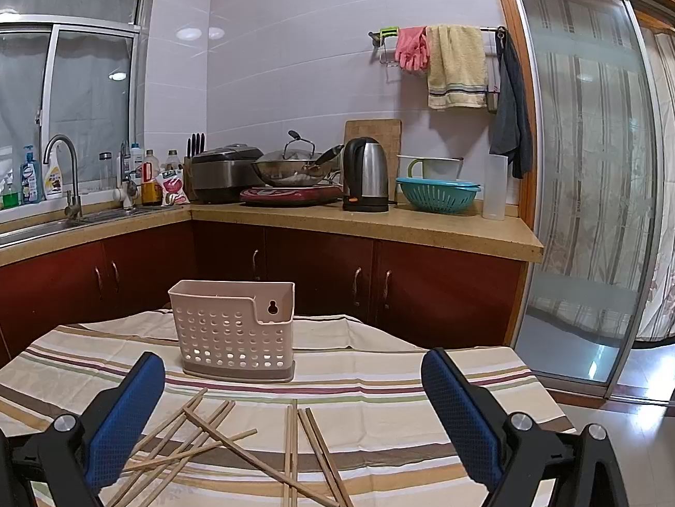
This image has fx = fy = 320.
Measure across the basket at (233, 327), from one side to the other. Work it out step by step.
Physical span ~ 15.7 cm
Opposite edges: (231, 282), (231, 380)
Span in the image = 380 - 282 = 98 px
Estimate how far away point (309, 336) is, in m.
0.633
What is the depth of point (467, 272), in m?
0.656
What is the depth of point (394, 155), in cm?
118.0
